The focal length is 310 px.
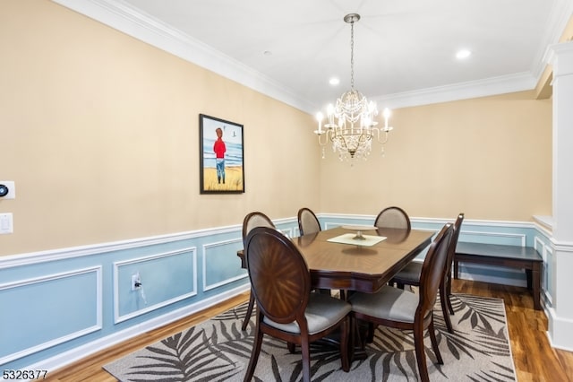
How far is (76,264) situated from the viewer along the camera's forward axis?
85.8 inches

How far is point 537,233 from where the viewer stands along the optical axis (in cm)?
361

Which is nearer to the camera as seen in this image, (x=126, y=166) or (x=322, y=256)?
(x=322, y=256)

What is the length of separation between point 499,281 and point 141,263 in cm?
422

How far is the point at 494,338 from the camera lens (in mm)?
2451

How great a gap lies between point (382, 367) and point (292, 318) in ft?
2.80

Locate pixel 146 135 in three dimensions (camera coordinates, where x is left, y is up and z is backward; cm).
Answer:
(120, 47, -264)

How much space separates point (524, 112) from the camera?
12.7 ft

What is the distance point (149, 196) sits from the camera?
8.70ft

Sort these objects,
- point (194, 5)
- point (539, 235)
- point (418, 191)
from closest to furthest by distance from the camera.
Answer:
point (194, 5)
point (539, 235)
point (418, 191)

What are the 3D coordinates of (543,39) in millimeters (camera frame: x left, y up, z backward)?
(-2418, 1422, -2906)

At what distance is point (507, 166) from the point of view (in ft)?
13.0

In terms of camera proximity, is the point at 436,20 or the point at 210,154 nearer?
the point at 436,20

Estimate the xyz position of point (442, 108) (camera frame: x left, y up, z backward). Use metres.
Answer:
(-2.21, 1.17, -4.36)

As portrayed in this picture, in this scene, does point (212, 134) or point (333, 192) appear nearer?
point (212, 134)

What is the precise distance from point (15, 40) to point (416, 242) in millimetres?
3165

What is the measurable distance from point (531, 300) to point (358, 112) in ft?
9.04

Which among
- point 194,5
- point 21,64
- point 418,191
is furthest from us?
point 418,191

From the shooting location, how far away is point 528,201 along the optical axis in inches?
151

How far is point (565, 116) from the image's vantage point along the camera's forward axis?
2311mm

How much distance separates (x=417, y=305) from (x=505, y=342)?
1.11m

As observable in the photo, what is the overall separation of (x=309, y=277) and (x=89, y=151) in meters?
1.84

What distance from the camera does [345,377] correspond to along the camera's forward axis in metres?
1.94
